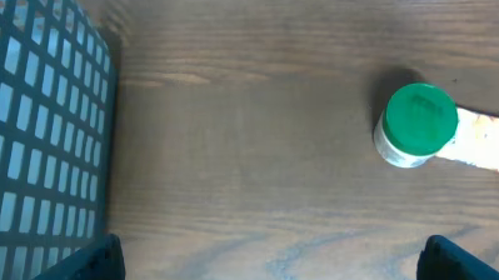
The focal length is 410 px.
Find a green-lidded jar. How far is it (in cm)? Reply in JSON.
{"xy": [417, 126], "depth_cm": 36.8}
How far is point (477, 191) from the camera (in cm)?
43.0
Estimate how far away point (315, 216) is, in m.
0.437
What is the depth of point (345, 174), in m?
0.447
